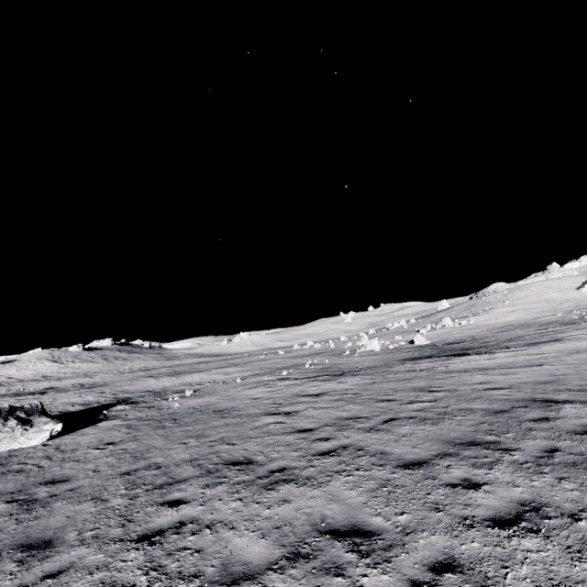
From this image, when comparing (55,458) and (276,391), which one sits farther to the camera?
(276,391)

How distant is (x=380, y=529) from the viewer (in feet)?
14.6

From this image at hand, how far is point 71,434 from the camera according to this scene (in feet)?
49.8

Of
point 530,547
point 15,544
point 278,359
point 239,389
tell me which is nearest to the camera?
point 530,547

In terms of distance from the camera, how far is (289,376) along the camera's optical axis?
23719 mm

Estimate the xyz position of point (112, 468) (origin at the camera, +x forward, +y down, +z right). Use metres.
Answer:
(9.20, 5.47, -5.68)

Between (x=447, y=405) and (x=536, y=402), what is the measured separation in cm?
246

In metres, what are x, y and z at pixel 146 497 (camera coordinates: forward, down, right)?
(6.75, 4.70, -3.39)

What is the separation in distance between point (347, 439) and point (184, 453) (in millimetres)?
5221

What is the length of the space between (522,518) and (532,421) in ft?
14.4

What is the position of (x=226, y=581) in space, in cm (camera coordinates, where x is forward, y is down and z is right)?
(396, 387, -91)

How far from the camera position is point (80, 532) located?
5.74 meters

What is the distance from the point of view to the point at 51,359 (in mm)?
69250

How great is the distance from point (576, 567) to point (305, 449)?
18.4ft

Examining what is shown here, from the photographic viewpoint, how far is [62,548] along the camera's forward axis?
532cm

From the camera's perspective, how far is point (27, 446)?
13.7 meters

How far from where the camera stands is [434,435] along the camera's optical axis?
762 cm

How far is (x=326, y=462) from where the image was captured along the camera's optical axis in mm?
7004

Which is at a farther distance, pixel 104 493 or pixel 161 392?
pixel 161 392

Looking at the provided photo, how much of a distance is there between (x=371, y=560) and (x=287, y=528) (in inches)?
59.0

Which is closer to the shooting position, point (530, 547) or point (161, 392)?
point (530, 547)

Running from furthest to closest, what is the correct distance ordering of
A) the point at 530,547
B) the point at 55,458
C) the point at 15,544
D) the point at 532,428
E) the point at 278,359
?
the point at 278,359 → the point at 55,458 → the point at 532,428 → the point at 15,544 → the point at 530,547

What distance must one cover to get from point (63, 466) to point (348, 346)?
4152cm
